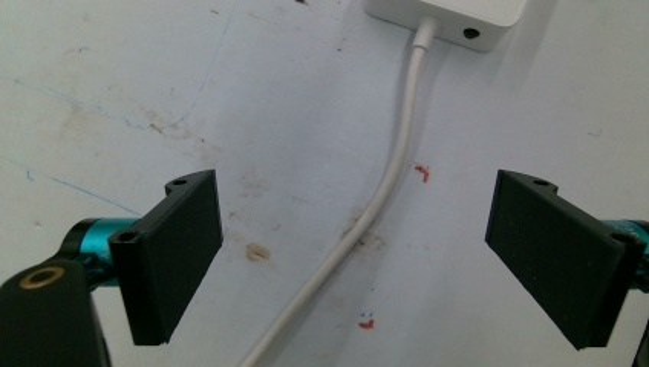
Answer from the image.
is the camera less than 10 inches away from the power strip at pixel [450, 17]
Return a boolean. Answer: true
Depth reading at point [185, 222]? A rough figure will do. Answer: 3 inches
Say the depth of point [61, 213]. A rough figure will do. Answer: 9 inches
